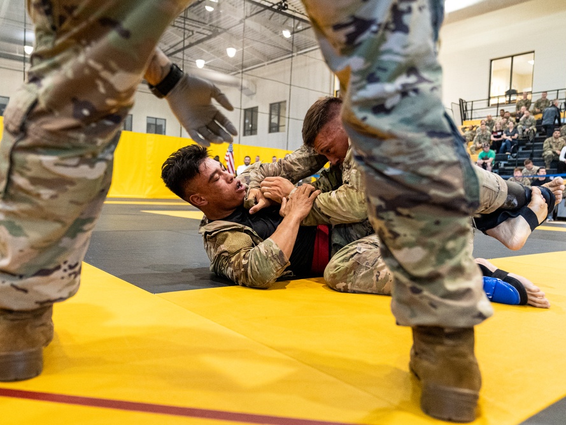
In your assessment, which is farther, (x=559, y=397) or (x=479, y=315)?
(x=559, y=397)

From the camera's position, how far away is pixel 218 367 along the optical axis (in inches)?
39.6

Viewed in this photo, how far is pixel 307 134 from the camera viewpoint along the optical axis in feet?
6.96

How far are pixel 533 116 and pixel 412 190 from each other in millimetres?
14327

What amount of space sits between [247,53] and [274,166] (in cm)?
1675

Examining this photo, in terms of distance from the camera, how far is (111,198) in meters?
10.5

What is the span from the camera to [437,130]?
740 mm

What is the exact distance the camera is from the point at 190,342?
3.83 feet

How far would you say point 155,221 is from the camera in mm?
5048

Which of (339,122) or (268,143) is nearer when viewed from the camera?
(339,122)

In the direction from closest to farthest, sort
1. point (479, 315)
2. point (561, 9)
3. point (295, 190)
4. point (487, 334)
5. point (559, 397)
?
point (479, 315)
point (559, 397)
point (487, 334)
point (295, 190)
point (561, 9)

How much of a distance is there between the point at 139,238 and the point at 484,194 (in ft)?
8.39

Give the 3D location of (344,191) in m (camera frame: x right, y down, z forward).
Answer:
(0.27, -0.09, 1.93)

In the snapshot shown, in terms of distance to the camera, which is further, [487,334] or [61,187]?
[487,334]

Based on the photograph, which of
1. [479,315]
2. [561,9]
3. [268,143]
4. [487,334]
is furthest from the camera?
[268,143]

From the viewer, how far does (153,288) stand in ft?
5.85

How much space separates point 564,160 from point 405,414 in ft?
36.8

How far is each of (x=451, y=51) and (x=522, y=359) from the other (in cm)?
1823

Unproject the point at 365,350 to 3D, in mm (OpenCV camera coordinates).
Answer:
(221, 371, 1169)

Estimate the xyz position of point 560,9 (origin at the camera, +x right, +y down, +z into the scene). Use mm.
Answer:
(9182, -6722, 14430)

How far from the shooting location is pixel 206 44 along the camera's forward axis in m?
16.4

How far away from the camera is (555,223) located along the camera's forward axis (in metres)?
8.21

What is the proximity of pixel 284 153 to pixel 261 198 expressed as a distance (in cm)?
1337
